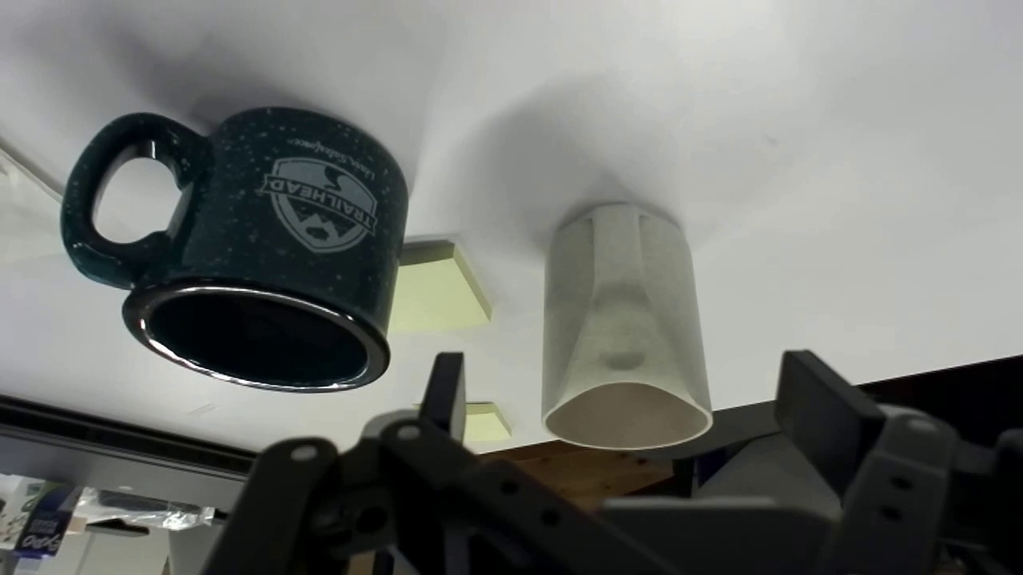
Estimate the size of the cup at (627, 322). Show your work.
True size ~ 12.9 cm
Edges: (627, 205), (627, 449)
Size in pixels = 449 - 205 = 244 px
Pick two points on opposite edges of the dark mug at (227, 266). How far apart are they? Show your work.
True size ~ 11.9 cm
Edges: (214, 376), (246, 111)
Size in pixels = sqrt((246 - 214)**2 + (376 - 111)**2) = 267 px
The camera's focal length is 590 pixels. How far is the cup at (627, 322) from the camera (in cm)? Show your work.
Distance from the camera = focal length * true size / size in pixels = 590 * 12.9 / 244 = 31.2 cm
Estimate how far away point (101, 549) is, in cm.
318.7
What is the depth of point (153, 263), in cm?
21.5
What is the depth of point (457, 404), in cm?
13.1
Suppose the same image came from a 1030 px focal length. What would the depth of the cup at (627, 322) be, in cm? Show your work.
Distance from the camera = focal length * true size / size in pixels = 1030 * 12.9 / 244 = 54.5 cm
